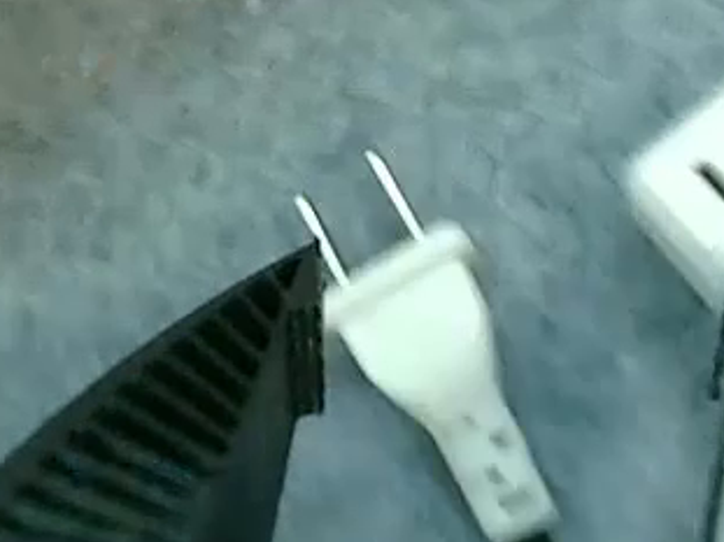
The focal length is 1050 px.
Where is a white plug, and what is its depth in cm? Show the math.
Location: (410, 315)
Endpoints: (364, 370), (491, 332)
Size in the image = sqrt((491 - 364)^2 + (370 - 332)^2) = 133 px
Physical size ≈ 1.8 cm
Depth = focal length * physical size / size in the image = 1050 * 1.8 / 133 = 14.2 cm
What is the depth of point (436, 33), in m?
0.168
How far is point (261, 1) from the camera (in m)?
0.179
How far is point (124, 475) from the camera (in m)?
0.092
